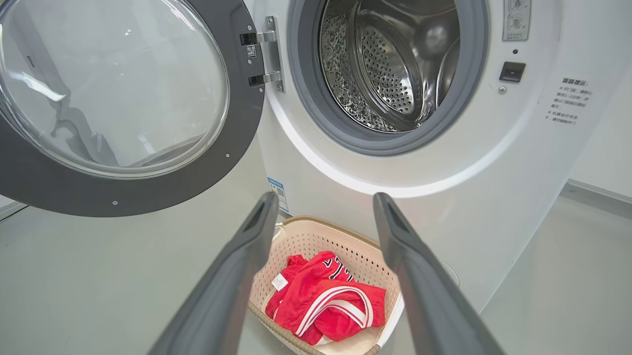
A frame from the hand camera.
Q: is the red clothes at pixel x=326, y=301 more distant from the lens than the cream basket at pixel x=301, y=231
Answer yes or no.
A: No
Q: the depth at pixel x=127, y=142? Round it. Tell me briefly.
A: Around 35 cm.
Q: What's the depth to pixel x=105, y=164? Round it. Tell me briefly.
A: It's about 35 cm away.
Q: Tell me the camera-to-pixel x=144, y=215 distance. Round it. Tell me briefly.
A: It's roughly 81 cm from the lens.
